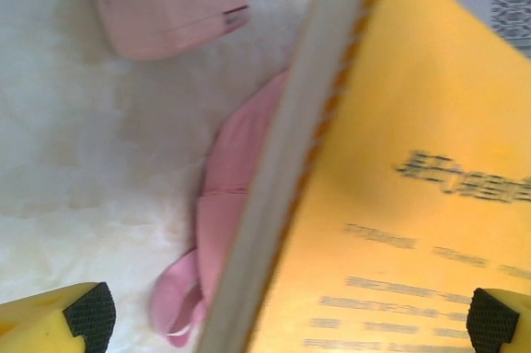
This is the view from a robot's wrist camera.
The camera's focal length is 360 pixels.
Query: To slide the book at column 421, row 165 to the nearest side edge of the photo, which way should it move, right or left?
Result: right
Query: If something struck the book on its left as seen in the photo, would the book move toward the edge or the middle of the frame?
Result: the edge
Query: If this photo were printed on thin paper and viewed from the front, which side would the small pink box at column 167, row 1 be on, left or right?
Result: left
